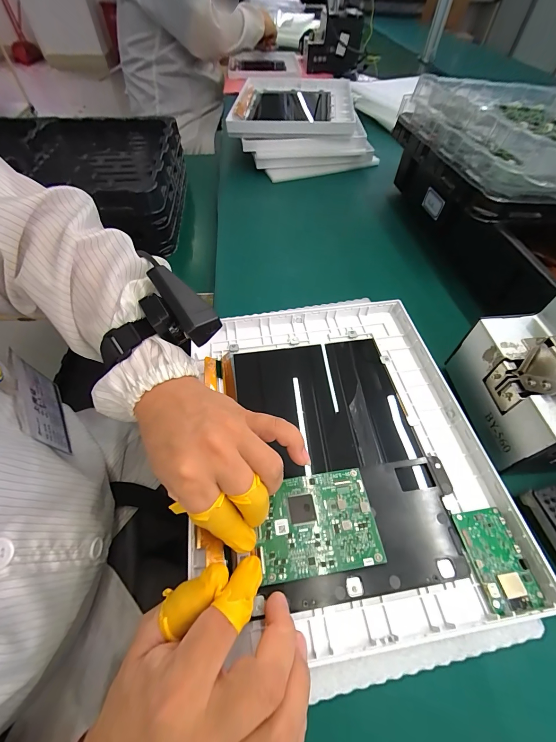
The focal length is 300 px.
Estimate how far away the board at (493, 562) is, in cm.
22.5
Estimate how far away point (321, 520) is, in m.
0.23
